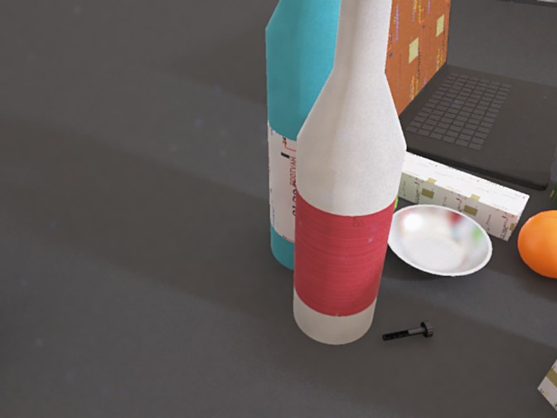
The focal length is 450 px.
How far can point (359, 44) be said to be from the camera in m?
0.26

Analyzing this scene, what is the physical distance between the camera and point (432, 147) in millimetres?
637

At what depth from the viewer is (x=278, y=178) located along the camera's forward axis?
1.351ft

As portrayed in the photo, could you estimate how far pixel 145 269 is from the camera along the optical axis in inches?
18.66

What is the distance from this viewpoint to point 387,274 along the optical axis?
46.4 cm

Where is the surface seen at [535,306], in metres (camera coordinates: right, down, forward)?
(0.251, 0.095, 0.429)

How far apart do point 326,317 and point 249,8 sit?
1052 millimetres

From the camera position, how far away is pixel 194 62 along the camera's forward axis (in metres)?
0.92

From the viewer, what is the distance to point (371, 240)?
32.5 cm

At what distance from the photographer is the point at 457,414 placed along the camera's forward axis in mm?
349

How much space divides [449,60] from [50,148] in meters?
0.77

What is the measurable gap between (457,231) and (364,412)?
0.24 meters

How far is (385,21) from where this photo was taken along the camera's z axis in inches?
9.87

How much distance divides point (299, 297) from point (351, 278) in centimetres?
6.3

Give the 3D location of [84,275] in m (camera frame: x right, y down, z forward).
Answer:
(-0.197, 0.068, 0.469)

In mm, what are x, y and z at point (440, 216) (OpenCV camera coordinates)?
(186, 9, 506)

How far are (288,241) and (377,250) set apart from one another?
130 millimetres
